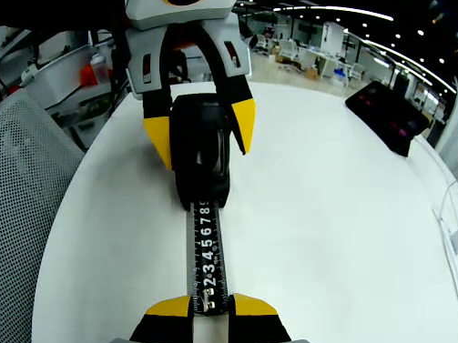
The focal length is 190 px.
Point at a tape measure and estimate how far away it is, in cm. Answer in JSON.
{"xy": [208, 269], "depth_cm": 12.8}
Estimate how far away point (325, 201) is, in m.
0.17
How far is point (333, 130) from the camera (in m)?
0.26
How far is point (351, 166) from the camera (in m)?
0.20
